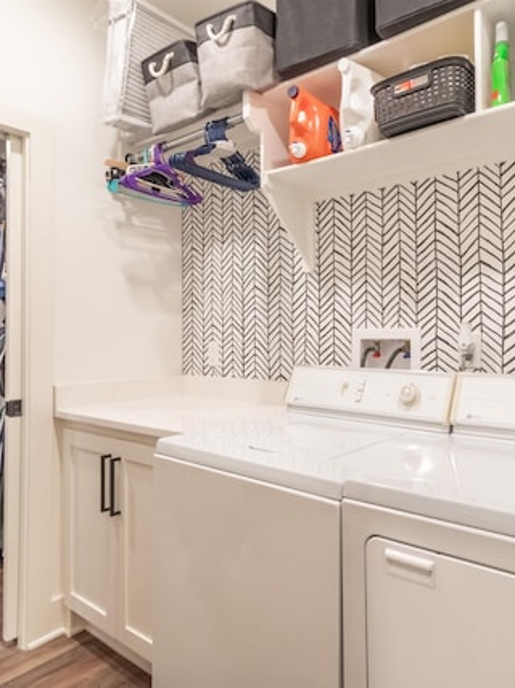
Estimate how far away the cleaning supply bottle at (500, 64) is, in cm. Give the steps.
Endpoints: (500, 20), (500, 105)
Actual size ≈ 20.7 cm
Apparent size = 105 - 20 = 85 px
Focal length ≈ 490 px
Depth = focal length · actual size / apparent size = 490 · 20.7 / 85 = 119.3 cm
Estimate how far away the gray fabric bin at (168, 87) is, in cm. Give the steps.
Endpoints: (167, 46), (178, 127)
Actual size ≈ 29.5 cm
Apparent size = √((178 - 167)² + (127 - 46)²) = 82 px
Depth = focal length · actual size / apparent size = 490 · 29.5 / 82 = 176.3 cm
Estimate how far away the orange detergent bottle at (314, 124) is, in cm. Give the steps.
Endpoints: (296, 85), (296, 163)
Actual size ≈ 23.9 cm
Apparent size = 163 - 85 = 78 px
Depth = focal length · actual size / apparent size = 490 · 23.9 / 78 = 150.1 cm
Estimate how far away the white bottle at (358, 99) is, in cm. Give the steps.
Endpoints: (348, 58), (351, 150)
Actual size ≈ 26.0 cm
Apparent size = √((351 - 348)² + (150 - 58)²) = 92 px
Depth = focal length · actual size / apparent size = 490 · 26.0 / 92 = 138.5 cm
